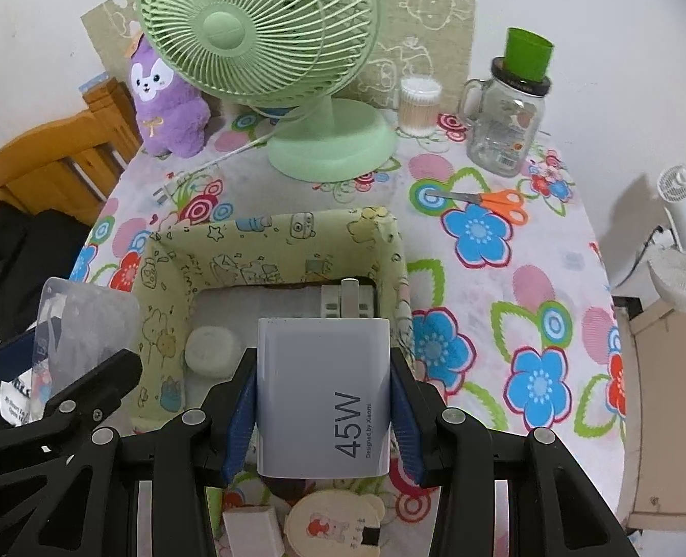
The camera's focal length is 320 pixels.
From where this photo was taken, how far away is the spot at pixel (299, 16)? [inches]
6.1

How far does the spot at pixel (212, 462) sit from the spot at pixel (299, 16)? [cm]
23.8

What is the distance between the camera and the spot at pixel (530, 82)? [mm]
235

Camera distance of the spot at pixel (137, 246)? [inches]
13.3

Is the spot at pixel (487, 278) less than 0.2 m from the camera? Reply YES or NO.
NO

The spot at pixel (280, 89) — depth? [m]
0.225

